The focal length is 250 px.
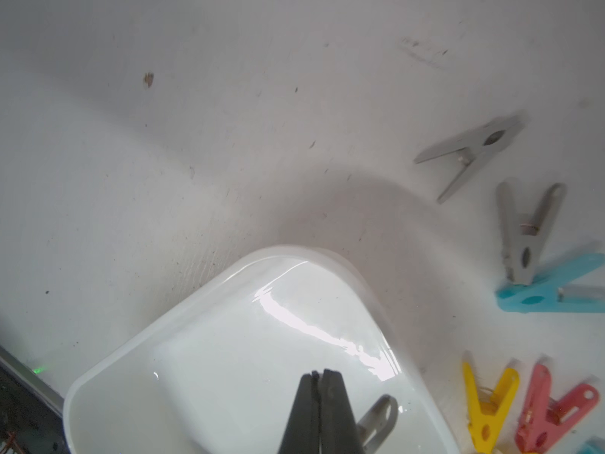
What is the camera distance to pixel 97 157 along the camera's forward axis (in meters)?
0.218

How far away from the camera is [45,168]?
0.760 ft

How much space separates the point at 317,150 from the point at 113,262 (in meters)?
0.204

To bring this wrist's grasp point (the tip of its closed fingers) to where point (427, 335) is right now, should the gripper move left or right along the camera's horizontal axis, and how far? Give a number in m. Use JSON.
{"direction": "right", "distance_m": 0.081}

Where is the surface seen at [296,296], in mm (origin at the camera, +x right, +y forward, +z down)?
(-4, 189, 49)

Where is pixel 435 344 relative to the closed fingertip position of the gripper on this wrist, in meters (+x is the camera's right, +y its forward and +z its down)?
(0.087, 0.079, 0.021)

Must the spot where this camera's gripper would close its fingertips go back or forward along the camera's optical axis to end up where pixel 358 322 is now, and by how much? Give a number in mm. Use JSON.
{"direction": "forward", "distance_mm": 88}

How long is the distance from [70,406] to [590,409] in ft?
1.141

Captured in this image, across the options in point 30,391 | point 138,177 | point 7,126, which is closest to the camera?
point 138,177

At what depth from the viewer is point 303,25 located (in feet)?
0.569

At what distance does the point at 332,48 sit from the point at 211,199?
0.131 metres

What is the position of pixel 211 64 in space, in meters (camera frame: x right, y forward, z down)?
(-0.067, 0.189, -0.112)

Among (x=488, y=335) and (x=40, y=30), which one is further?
(x=40, y=30)

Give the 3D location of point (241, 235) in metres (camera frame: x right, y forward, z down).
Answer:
(-0.047, 0.195, 0.007)

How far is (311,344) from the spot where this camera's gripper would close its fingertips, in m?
0.102

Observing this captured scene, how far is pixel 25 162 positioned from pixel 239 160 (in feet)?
0.723

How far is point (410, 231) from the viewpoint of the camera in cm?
17.0

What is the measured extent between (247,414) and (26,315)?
0.256 m

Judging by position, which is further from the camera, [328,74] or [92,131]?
[92,131]

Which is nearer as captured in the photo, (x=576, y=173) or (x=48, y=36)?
(x=576, y=173)

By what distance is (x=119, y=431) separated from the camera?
7.76 inches

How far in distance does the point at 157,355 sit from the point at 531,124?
0.320m

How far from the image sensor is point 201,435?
222 millimetres

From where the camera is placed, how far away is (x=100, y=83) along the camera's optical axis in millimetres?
211

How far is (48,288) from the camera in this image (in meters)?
0.247

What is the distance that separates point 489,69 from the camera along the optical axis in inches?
6.05

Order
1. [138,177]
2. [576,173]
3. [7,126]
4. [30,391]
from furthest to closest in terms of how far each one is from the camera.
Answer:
[30,391], [7,126], [138,177], [576,173]
